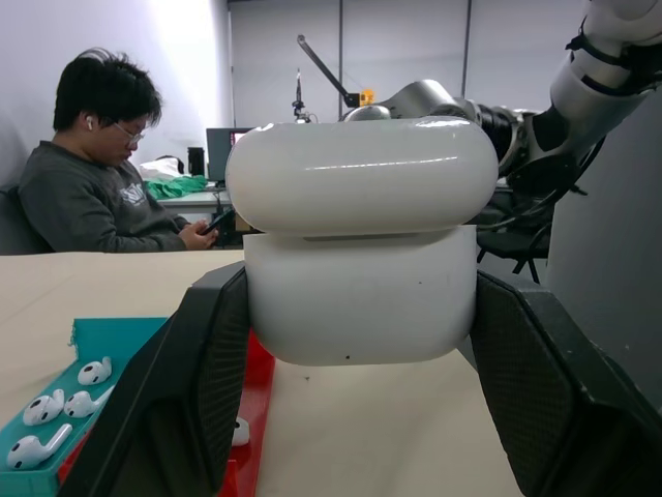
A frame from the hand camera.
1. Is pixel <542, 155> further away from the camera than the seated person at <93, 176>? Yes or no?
no
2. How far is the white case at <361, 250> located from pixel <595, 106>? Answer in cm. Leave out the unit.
31.9
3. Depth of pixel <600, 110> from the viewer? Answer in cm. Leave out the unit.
30.9
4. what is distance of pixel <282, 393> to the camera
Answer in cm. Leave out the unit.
27.1
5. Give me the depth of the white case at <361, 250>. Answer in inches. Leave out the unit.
3.3
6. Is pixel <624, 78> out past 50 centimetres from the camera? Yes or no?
no
